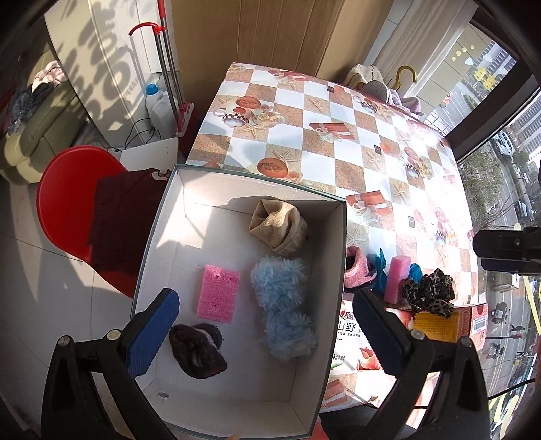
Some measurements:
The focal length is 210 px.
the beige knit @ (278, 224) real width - 2.9 inches
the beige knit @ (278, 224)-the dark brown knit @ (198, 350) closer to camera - the dark brown knit
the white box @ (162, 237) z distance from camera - 8.4 inches
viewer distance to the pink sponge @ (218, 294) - 9.7 inches
